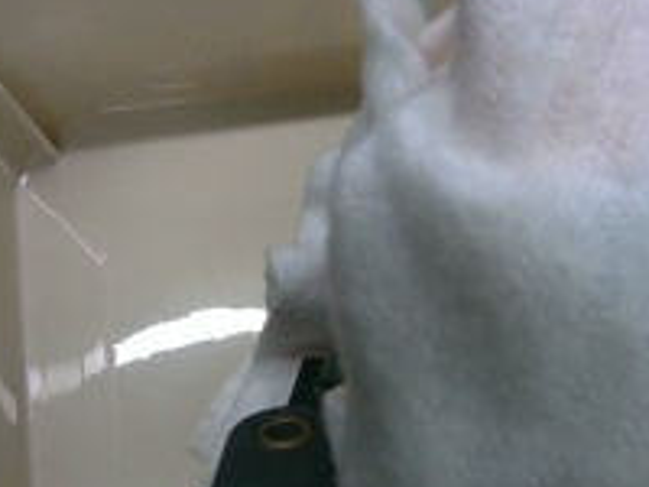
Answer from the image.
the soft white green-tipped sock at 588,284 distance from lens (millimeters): 54
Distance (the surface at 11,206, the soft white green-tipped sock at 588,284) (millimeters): 188
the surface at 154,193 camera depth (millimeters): 213
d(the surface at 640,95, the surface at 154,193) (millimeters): 175
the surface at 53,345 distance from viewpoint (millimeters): 201
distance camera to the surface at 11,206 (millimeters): 208
